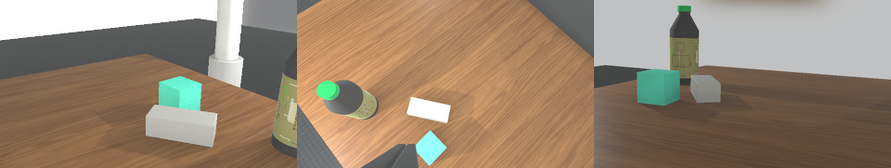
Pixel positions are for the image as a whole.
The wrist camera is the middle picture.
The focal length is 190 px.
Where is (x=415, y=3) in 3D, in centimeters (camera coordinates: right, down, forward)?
(-9.2, -24.3, 56.2)

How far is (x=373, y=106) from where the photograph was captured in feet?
1.422

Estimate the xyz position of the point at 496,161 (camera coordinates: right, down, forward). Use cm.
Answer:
(12.4, 18.8, 45.0)

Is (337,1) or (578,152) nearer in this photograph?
(578,152)

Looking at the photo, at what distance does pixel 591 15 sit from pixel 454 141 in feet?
1.543

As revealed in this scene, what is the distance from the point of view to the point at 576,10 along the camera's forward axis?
1.614 ft

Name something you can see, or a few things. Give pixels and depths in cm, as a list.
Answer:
- block [428,110]: 44.1 cm
- bottle [348,99]: 33.4 cm
- cube [430,147]: 40.2 cm

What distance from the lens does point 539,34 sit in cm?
55.5

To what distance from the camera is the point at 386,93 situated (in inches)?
18.98

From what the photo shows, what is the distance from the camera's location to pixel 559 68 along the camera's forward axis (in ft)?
1.731

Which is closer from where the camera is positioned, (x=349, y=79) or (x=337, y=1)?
(x=349, y=79)

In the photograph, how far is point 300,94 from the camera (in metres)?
0.470

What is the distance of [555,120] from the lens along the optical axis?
48.6 cm

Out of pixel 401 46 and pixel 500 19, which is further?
pixel 500 19

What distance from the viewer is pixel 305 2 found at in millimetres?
1317

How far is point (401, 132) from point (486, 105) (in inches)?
8.97

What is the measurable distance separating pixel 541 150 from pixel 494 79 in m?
0.212

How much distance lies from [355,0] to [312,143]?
926 mm
